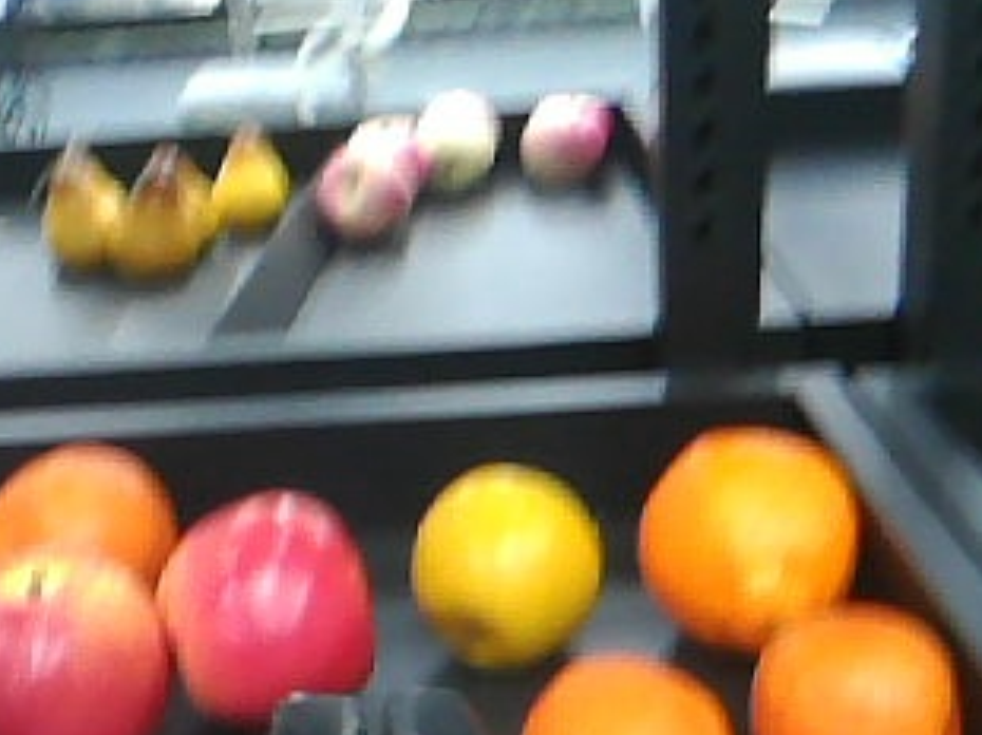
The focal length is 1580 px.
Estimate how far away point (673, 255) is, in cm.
79.4
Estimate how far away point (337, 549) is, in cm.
65.3
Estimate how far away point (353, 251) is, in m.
1.373
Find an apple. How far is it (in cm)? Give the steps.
Location: (264, 597)
Opposite edges: (171, 644), (365, 567)
Apparent span = sqrt((365 - 171)^2 + (644 - 567)^2) = 209 px
Physical span: about 8.5 cm
Depth = focal length * physical span / apparent span = 1580 * 8.5 / 209 = 64.3 cm
